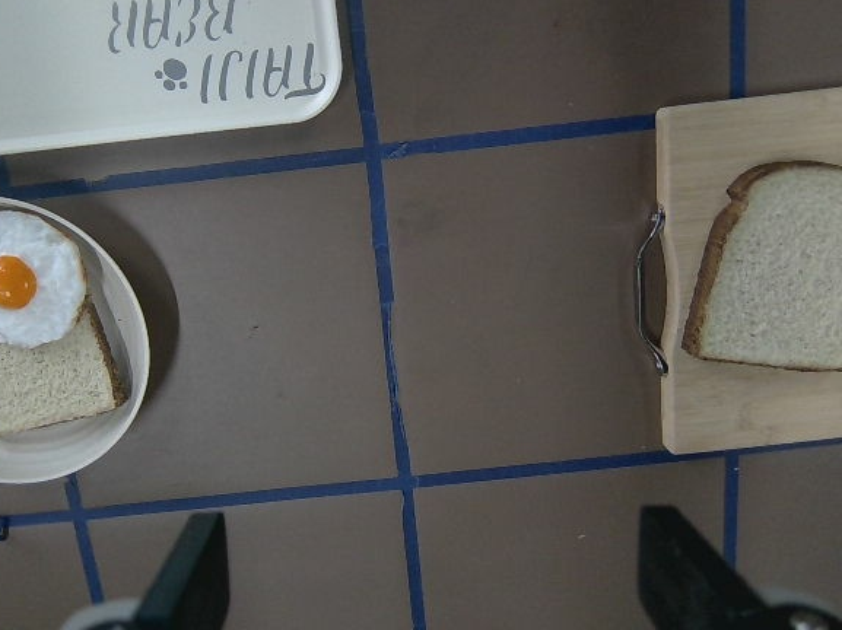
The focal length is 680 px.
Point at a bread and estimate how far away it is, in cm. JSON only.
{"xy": [765, 308], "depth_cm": 44.4}
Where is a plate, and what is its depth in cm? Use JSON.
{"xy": [45, 454], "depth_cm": 47.5}
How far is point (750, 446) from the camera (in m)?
0.472
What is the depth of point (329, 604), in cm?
51.9
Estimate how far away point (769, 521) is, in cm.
50.2
